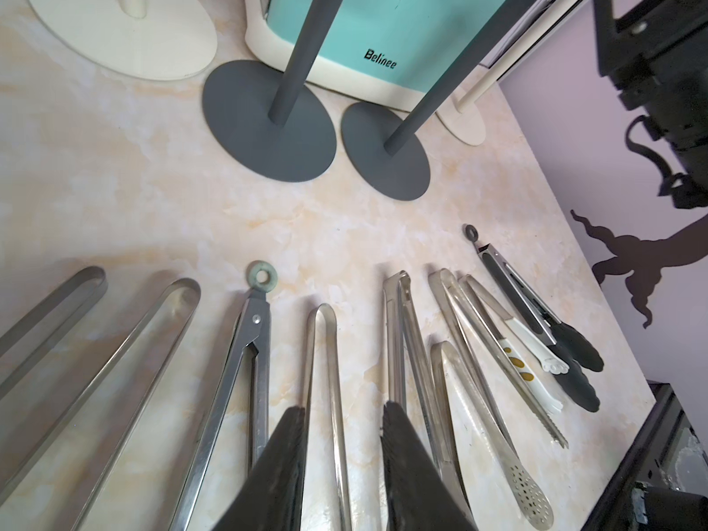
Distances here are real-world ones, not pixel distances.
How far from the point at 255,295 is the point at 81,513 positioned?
0.456 ft

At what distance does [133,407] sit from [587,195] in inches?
32.83

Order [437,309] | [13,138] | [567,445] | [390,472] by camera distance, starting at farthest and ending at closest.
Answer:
[567,445] → [437,309] → [13,138] → [390,472]

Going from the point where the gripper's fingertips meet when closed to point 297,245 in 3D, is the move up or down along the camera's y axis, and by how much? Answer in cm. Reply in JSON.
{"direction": "up", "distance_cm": 6.4}

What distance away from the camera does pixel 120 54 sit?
22.8cm

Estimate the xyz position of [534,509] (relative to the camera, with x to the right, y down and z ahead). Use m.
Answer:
(0.172, 0.218, 0.299)

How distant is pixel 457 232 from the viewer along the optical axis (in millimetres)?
406

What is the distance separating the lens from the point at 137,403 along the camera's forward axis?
0.565ft

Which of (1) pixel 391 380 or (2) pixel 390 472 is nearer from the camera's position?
(2) pixel 390 472

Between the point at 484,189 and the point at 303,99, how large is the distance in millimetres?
318

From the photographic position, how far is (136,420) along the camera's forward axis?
0.552 ft

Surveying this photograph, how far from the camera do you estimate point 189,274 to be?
0.210m

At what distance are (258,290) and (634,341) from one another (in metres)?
0.786

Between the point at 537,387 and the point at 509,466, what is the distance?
9.3cm

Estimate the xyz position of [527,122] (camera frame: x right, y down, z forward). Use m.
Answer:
(0.419, -0.325, 0.725)

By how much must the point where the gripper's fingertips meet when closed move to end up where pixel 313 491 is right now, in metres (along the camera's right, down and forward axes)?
(-0.024, 0.099, 0.111)

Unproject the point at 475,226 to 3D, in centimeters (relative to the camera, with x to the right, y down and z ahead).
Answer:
(17.4, -5.4, 43.5)

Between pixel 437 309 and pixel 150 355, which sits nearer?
pixel 150 355

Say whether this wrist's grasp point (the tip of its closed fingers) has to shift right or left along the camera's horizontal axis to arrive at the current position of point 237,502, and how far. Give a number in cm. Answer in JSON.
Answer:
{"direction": "left", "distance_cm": 1.8}

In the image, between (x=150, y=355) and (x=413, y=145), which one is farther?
(x=413, y=145)

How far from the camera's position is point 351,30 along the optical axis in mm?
294

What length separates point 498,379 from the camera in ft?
1.158

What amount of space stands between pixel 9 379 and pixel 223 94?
247 millimetres

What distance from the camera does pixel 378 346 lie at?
0.279 m

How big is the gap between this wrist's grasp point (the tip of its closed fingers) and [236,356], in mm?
122

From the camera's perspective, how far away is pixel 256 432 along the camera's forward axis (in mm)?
188

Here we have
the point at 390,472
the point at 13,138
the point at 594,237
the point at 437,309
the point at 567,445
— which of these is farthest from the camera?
the point at 594,237
